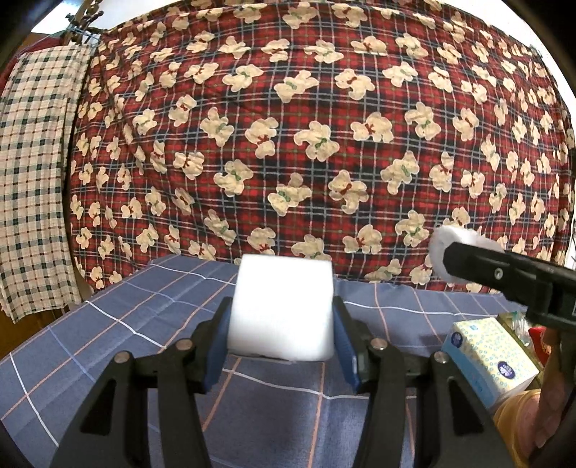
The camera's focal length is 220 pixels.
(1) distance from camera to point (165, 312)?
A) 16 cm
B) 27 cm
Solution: B
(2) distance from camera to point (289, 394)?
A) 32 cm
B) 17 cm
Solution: B
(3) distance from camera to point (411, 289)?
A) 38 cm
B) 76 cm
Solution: A
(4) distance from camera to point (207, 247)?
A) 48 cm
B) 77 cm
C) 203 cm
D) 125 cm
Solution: A
